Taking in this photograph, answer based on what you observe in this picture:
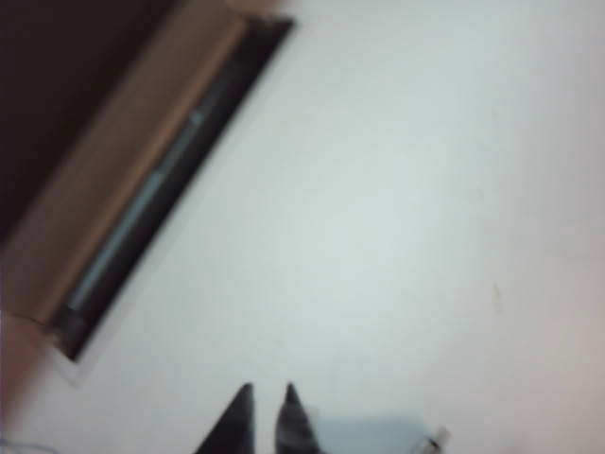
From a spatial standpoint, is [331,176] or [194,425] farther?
[331,176]

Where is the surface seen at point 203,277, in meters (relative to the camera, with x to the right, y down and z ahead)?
(-0.086, 0.040, 0.344)

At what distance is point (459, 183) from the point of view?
11.26 inches

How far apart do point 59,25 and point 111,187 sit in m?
0.15

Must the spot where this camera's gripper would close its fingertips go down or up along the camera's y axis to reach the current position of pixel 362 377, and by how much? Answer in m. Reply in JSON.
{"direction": "down", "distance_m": 0.052}

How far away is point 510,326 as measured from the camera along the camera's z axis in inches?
9.34

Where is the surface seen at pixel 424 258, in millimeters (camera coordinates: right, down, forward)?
(73, 19, 274)

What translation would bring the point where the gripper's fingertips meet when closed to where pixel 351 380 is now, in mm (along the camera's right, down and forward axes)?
(34, 55, 167)

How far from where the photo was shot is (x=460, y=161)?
0.960 feet

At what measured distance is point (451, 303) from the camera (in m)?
0.26

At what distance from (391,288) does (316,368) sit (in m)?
0.07

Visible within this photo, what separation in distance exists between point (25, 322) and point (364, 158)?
35.9cm

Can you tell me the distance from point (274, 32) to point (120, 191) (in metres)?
0.23

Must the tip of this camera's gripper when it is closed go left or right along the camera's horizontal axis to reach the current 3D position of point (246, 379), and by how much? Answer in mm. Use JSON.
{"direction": "left", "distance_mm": 34}

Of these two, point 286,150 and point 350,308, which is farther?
point 286,150

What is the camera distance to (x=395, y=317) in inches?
10.48

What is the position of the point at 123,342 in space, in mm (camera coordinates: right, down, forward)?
(-153, 93, 351)

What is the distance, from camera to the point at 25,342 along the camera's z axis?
1.322 ft

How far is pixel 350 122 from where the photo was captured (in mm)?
349

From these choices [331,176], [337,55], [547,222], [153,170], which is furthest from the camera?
[153,170]

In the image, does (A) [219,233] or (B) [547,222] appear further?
(A) [219,233]

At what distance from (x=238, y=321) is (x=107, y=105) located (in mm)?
255

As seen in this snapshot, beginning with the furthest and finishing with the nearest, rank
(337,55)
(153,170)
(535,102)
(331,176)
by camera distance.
1. (153,170)
2. (337,55)
3. (331,176)
4. (535,102)

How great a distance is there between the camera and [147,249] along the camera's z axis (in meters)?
0.39

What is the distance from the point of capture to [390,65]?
35.7 centimetres

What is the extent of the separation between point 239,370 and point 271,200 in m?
0.13

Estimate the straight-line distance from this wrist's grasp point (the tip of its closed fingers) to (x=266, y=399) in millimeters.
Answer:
200
